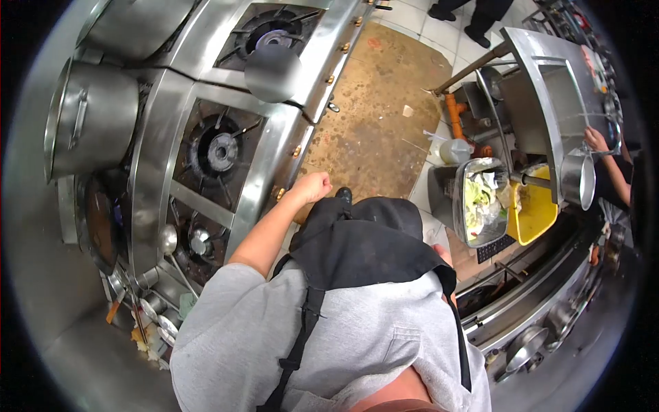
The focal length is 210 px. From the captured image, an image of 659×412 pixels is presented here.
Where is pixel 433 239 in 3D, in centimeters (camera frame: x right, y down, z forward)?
(72.0, 23.1, 127.1)

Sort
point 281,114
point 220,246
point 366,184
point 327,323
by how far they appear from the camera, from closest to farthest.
point 327,323, point 281,114, point 220,246, point 366,184

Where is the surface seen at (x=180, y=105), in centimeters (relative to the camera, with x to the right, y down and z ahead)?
(-48.6, -33.4, 52.6)

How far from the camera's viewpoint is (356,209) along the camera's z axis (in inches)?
26.75

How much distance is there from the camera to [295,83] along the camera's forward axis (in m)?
0.527

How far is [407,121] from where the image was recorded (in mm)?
1186

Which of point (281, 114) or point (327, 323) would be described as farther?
point (281, 114)

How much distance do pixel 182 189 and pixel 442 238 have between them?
57.55 inches

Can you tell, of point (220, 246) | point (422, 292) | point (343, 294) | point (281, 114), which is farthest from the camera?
point (220, 246)

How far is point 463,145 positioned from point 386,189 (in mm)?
555

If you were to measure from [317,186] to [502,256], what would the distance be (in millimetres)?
1744

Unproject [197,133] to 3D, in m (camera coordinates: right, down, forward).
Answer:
(-0.441, -0.248, 0.601)

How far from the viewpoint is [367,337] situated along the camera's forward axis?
17.5cm

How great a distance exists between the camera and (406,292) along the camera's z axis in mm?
256

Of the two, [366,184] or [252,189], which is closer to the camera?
[252,189]

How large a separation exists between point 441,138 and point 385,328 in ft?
4.262

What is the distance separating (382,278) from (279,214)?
0.272 metres

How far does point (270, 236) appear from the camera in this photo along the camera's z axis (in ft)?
1.316

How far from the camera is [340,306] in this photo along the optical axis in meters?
0.198

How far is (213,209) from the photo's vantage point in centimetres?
59.5

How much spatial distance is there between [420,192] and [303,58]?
106.7 cm

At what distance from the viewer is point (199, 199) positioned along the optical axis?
0.598 meters

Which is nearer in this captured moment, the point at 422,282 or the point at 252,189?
the point at 422,282
